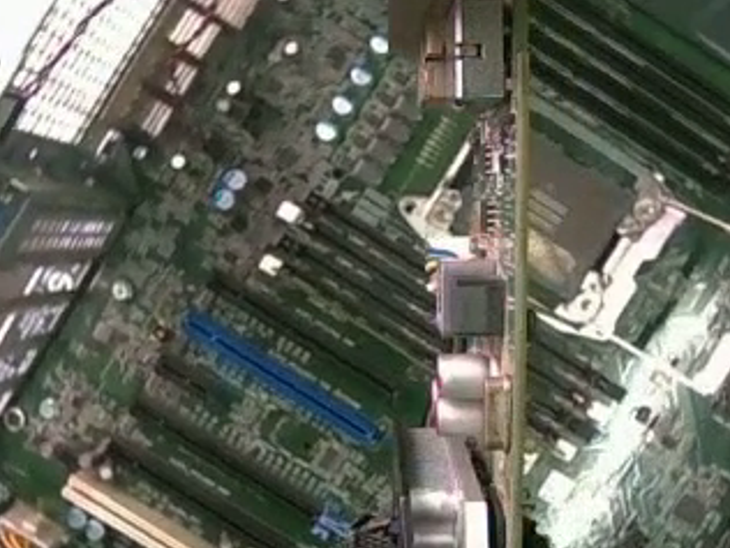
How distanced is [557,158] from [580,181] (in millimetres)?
13

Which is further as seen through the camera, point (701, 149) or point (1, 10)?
point (701, 149)

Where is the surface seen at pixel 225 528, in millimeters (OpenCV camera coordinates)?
(-57, 105, 377)

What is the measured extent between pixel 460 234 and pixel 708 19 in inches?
4.95

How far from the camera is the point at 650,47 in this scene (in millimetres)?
364

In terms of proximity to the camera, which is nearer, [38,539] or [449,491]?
[449,491]

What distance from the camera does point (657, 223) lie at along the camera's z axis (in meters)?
0.362

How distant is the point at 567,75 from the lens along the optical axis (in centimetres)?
36.8

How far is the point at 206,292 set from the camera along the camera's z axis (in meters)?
0.378

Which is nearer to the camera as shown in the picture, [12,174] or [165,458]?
[12,174]

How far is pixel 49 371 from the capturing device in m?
0.383

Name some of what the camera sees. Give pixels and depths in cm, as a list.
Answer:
- motherboard (243,299): 36.8 cm

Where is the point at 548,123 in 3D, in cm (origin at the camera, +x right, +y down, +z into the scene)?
(7.5, -6.1, 37.0)

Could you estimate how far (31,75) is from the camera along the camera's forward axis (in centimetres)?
24.5

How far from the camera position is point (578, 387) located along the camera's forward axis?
0.371 metres

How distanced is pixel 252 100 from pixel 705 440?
0.234m

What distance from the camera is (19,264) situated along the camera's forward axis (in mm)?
297

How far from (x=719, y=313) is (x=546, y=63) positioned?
125 millimetres
